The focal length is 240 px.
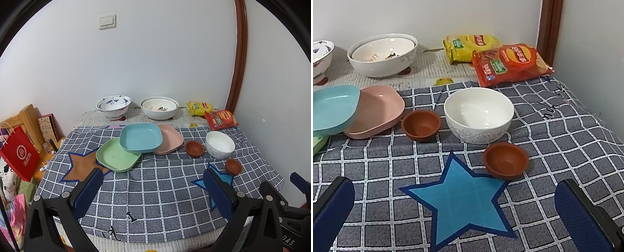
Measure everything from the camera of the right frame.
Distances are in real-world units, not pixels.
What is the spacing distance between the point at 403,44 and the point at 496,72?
0.302 m

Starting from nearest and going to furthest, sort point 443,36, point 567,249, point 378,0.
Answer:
point 567,249 < point 378,0 < point 443,36

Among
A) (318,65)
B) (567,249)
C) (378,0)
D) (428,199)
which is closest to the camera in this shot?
(567,249)

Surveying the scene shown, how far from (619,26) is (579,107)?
0.787ft

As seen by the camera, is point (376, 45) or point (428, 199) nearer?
point (428, 199)

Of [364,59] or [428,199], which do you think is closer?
[428,199]

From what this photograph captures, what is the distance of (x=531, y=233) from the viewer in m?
0.296

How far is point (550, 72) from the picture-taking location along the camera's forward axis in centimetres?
58.4

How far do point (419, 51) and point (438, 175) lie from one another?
0.476 m

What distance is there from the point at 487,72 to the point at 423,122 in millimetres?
202

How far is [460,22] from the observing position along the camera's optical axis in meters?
0.703

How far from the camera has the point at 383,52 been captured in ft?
2.139

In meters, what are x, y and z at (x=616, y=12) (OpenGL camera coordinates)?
(0.381, 0.278, -0.460)

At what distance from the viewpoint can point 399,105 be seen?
0.468 m

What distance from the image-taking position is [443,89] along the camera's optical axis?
54.0cm

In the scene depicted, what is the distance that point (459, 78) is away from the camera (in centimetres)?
58.8

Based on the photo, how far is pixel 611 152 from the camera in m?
0.403

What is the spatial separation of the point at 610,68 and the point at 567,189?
1.914ft

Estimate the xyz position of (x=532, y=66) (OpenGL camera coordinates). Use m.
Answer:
(0.162, 0.147, -0.563)

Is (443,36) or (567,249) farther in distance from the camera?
(443,36)

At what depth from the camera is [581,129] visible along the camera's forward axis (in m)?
0.452

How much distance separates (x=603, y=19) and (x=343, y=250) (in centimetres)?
74.9

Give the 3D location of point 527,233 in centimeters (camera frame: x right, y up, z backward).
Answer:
(8.2, -14.9, -29.5)
